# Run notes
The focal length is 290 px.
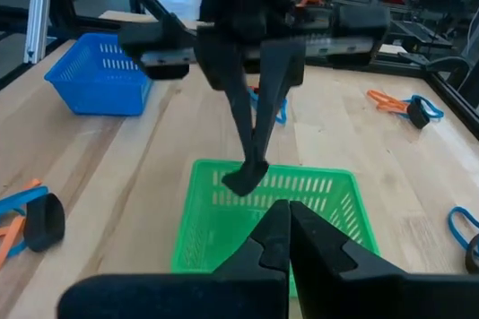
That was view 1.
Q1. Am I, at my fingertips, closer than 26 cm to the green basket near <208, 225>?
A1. Yep

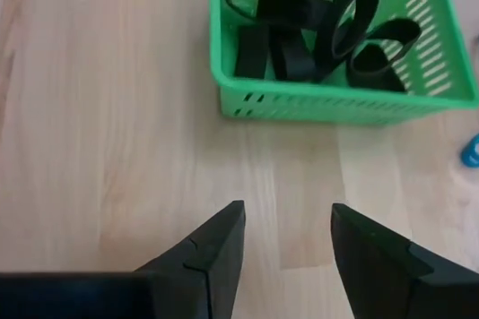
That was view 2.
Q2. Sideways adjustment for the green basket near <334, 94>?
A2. 2.2 cm to the right

